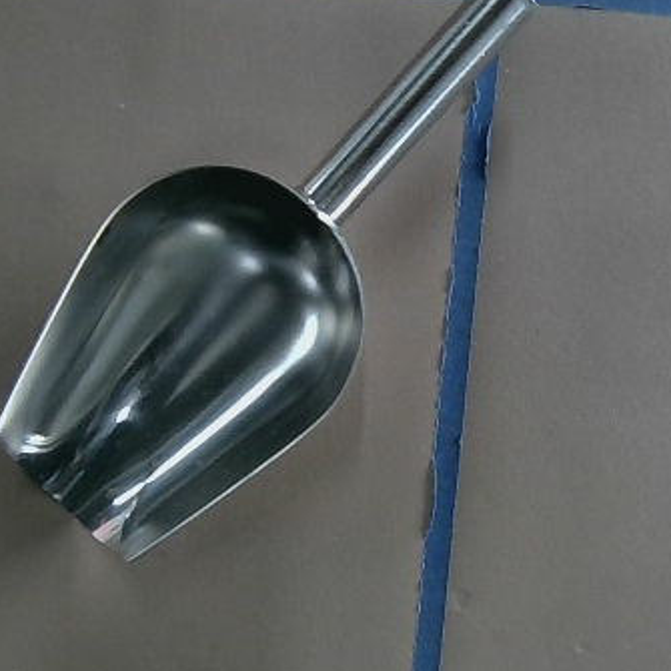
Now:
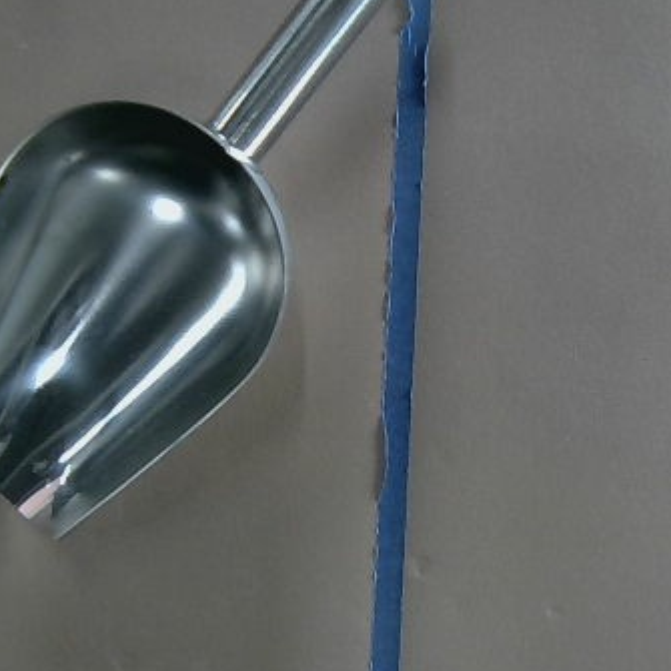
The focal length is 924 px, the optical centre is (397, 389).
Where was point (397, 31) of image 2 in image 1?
[463, 111]
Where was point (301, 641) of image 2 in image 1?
[347, 667]
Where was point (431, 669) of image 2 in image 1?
out of view
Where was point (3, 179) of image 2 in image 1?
[108, 228]
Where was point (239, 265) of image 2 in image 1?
[313, 317]
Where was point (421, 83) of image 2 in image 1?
[483, 158]
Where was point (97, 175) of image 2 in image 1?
[192, 229]
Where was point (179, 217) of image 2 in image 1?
[262, 271]
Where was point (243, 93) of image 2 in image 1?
[333, 164]
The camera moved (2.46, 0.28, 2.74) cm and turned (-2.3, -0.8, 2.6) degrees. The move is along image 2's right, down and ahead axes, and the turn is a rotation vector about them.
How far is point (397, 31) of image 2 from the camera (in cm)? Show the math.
Same point in image 1: (463, 111)
Lens distortion: small
Without the rotation = (463, 111) rotated by (2.3, 0.8, -2.6) degrees = (463, 67)
Disparity in x = 463 - 397 = 66 px
Pixels from centre = 463 - 397 = 66 px
Depth = (focal length * move right - pixels from centre * move ahead) / disparity = (924 * 2.46 - 66 * 2.74) / 66 = (2273.04 - 180.84) / 66 = 2092.2 / 66 = 31.7 cm
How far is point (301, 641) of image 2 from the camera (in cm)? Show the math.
Same point in image 1: (347, 667)
Lens distortion: small
Without the rotation = (347, 667) rotated by (2.3, 0.8, -2.6) degrees = (372, 629)
Disparity in x = 372 - 301 = 71 px
Pixels from centre = 372 - 397 = -25 px
Depth = (focal length * move right - pixels from centre * move ahead) / disparity = (924 * 2.46 - (-25) * 2.74) / 71 = (2273.04 - (-68.5)) / 71 = 2341.54 / 71 = 33.0 cm
